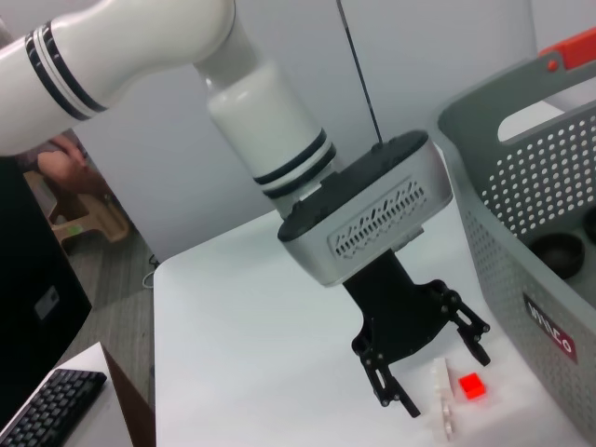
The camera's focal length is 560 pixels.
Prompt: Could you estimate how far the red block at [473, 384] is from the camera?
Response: It's about 45.3 centimetres away.

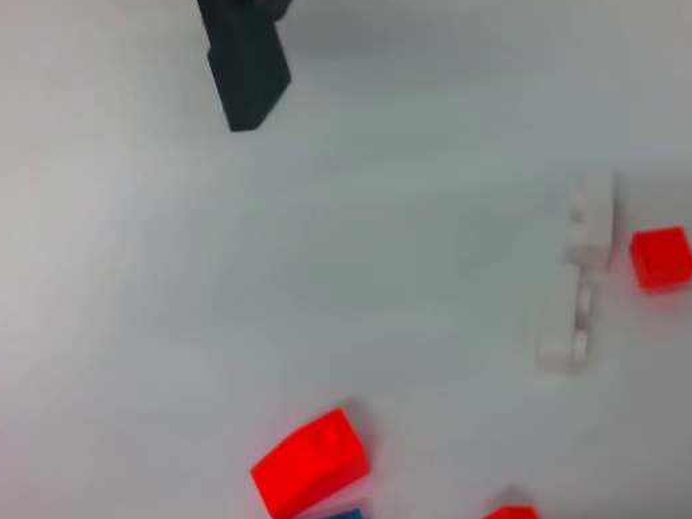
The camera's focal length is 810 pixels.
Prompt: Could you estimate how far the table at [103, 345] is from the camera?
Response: It's about 27.4 centimetres away.

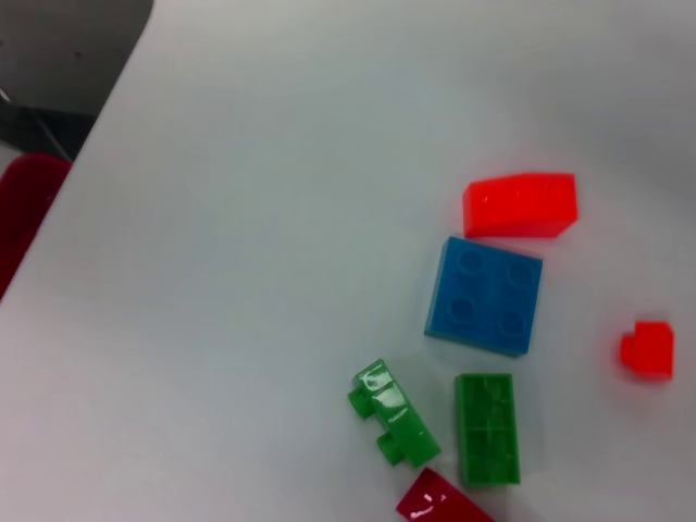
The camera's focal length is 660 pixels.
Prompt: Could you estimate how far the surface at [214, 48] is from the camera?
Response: It's about 23.0 centimetres away.

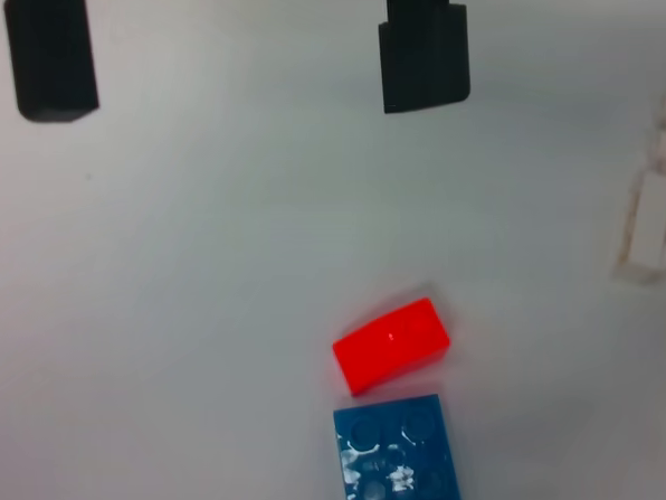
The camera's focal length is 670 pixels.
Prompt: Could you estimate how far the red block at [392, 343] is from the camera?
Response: It's about 19.2 centimetres away.

